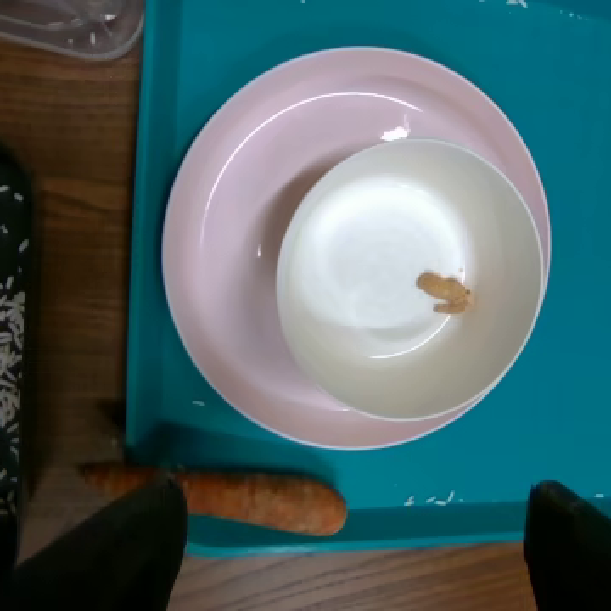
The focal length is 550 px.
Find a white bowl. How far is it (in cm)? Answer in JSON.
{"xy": [414, 211], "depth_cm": 27.1}
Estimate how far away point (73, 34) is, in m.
0.23
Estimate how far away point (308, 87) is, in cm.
23.8
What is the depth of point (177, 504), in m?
0.09
